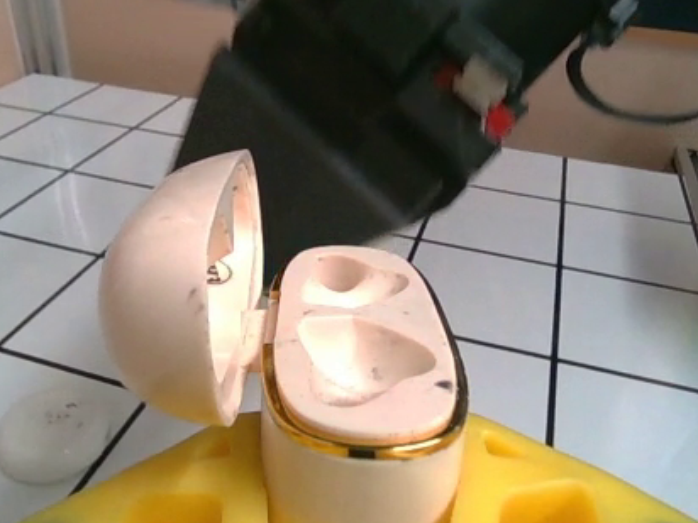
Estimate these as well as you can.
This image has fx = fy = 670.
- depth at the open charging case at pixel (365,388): 7.3 centimeters
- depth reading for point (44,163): 56.5 centimeters
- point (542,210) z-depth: 53.5 centimeters
